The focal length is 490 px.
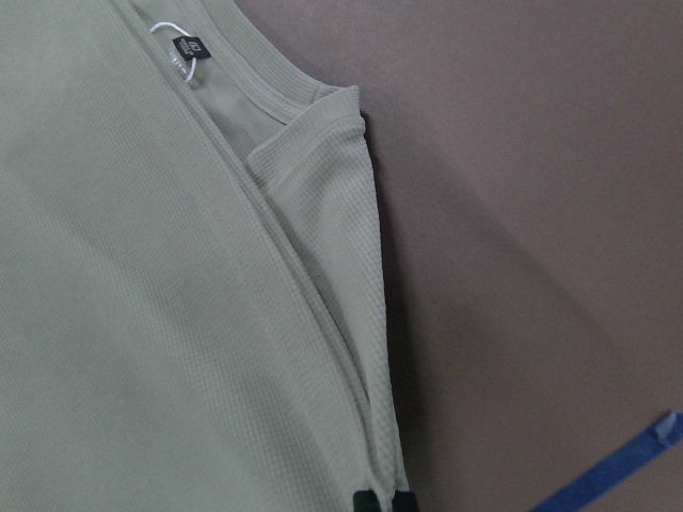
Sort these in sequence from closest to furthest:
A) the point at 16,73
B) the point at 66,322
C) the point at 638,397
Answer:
the point at 638,397 → the point at 66,322 → the point at 16,73

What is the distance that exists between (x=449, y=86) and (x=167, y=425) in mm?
204

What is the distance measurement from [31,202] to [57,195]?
0.058 feet

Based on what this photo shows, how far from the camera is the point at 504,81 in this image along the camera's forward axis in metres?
0.219

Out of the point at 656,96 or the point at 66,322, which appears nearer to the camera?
the point at 656,96

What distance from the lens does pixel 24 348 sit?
26.4cm

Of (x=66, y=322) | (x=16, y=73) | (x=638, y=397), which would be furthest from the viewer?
(x=16, y=73)

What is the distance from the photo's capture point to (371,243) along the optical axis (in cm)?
20.1

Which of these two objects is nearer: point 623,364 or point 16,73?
point 623,364

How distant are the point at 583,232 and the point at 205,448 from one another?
7.36 inches

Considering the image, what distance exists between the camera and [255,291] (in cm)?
22.4

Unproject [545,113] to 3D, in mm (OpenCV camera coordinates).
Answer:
(88, -61, 214)

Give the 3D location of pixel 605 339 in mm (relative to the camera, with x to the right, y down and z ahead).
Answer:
(105, 34, 198)

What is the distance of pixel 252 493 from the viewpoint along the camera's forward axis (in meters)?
0.195

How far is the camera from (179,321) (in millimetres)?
234

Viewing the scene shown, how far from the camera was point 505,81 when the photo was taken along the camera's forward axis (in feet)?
0.720

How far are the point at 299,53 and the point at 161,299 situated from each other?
13.8 cm

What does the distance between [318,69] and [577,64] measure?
11.7 cm

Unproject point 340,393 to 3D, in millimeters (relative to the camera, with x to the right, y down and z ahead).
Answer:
(-1, 52, 185)

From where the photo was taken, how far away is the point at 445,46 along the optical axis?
227 mm

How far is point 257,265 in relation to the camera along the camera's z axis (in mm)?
226

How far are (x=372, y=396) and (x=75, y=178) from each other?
20.8 cm

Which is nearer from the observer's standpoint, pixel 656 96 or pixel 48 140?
pixel 656 96
